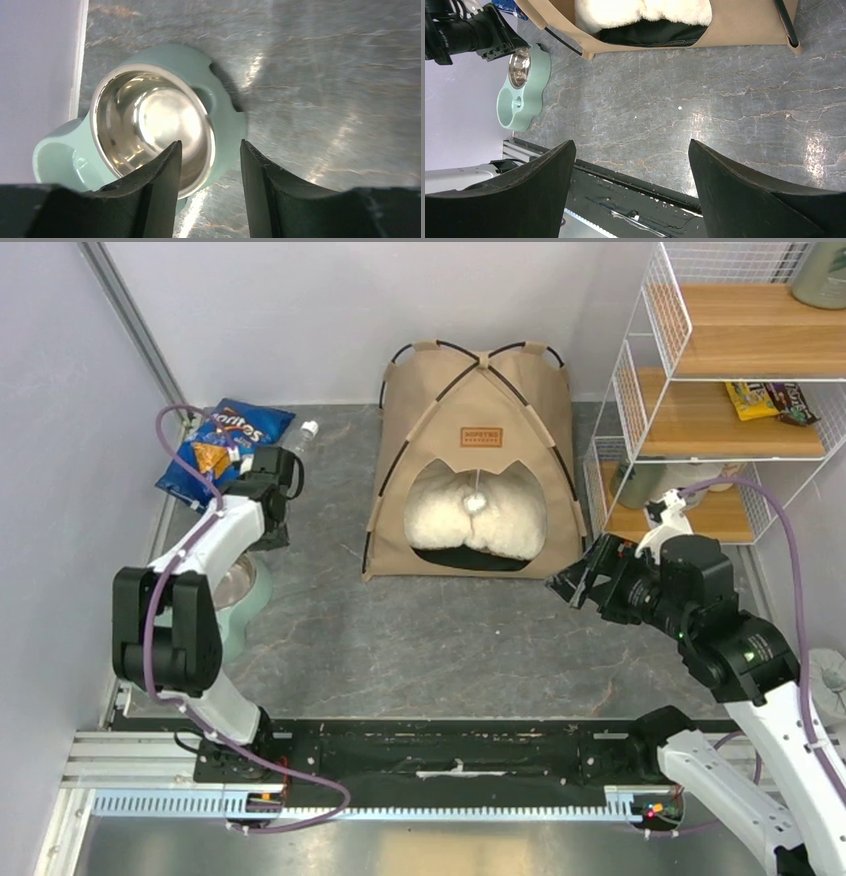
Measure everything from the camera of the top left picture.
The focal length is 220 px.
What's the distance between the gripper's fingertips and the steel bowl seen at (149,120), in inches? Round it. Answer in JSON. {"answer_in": 5}
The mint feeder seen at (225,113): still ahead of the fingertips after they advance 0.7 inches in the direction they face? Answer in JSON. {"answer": true}
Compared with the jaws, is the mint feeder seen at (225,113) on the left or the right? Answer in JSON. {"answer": "right"}
